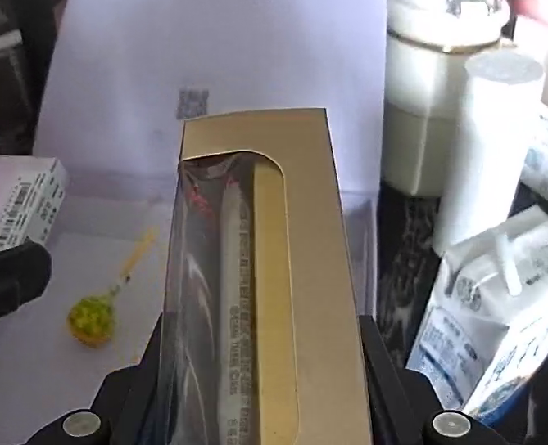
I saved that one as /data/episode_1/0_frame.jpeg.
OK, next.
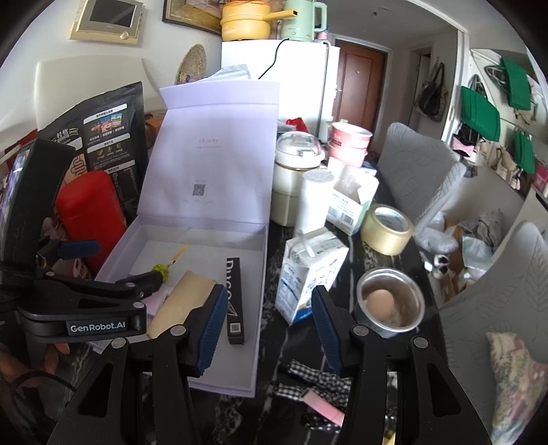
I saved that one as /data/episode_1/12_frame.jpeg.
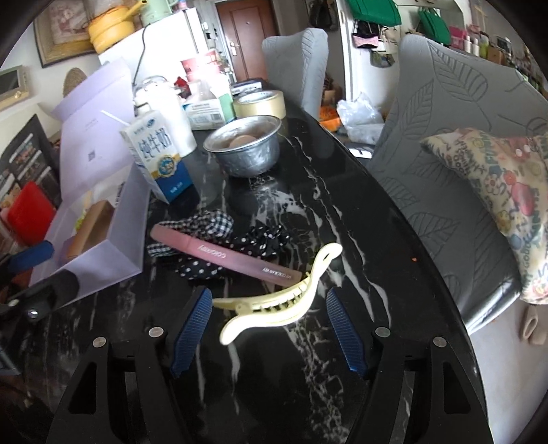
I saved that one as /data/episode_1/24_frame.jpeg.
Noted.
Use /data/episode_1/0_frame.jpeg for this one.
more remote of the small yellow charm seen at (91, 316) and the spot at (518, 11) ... the spot at (518, 11)
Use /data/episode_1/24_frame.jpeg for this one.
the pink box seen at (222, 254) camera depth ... 15.7 centimetres
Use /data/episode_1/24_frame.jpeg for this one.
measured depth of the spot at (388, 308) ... 13.4 centimetres
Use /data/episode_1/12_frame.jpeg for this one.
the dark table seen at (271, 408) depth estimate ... 16.9 centimetres
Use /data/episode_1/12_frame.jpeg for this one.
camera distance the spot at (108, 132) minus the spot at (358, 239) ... -13.7 centimetres
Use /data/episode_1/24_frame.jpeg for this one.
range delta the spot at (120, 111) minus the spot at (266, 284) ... 11.5 centimetres
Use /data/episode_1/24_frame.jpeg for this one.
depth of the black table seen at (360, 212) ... 19.7 centimetres
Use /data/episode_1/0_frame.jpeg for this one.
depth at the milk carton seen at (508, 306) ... 14.3 centimetres
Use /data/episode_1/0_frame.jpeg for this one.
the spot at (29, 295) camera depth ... 14.6 centimetres
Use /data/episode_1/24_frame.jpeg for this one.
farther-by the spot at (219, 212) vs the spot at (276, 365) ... 5.3 centimetres
